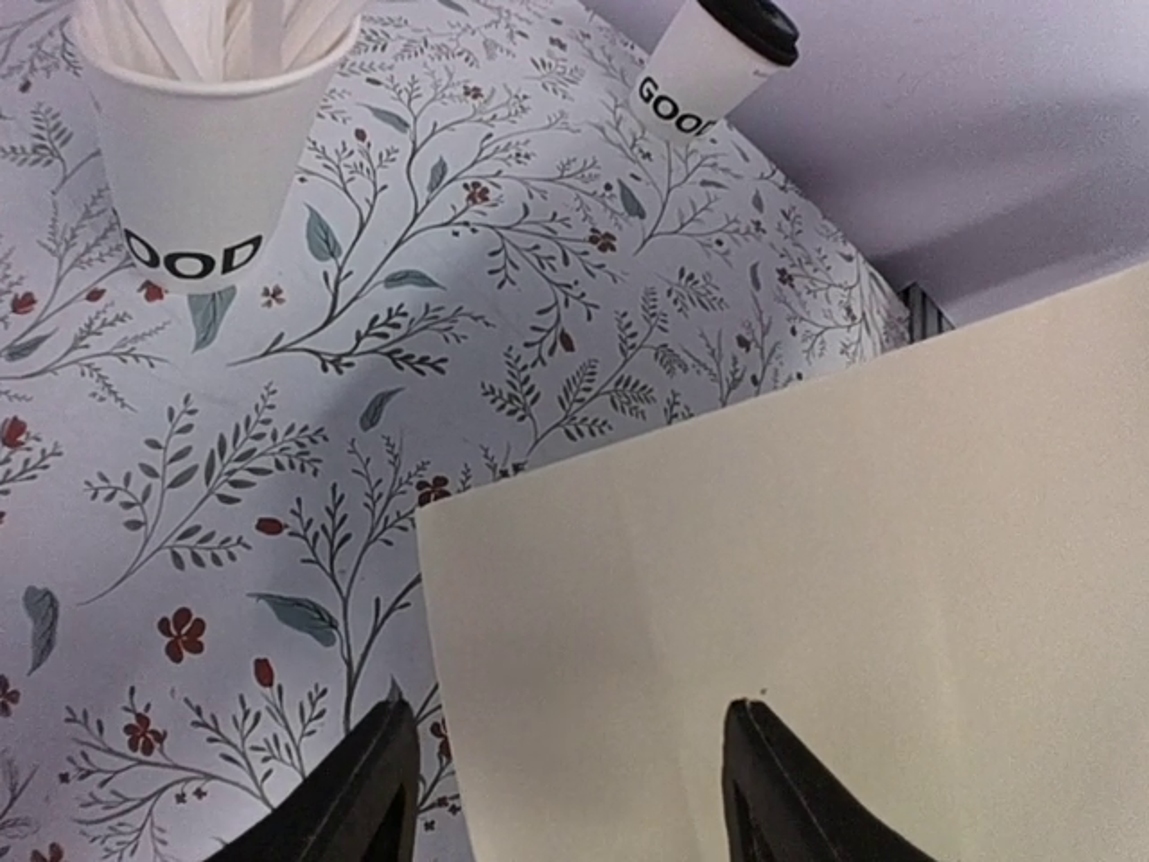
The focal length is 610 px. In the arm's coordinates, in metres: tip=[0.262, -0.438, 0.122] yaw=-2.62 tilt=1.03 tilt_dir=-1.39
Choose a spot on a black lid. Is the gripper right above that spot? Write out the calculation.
Black lid: at (760, 26)
Spot straight below the gripper: (401, 722)
Error right in the image: about 0.132 m
Error up in the image: about 0.378 m
Image right, in the arm's axes = (cos(yaw), sin(yaw)) = (cos(-2.62), sin(-2.62)) = (-0.867, -0.498)
Image up, in the arm's axes = (-sin(yaw), cos(yaw)) = (0.498, -0.867)
Move = error right * image right + error up * image up = 0.132 * (-0.867, -0.498) + 0.378 * (0.498, -0.867) = (0.074, -0.393) m
Goal = tip + move = (0.262, -0.438) + (0.074, -0.393) = (0.336, -0.831) m
Length of the move = sqrt(0.074^2 + (-0.393)^2) = 0.400 m
Lined up (within 0.02 m)? 0.400 >= 0.02, so no
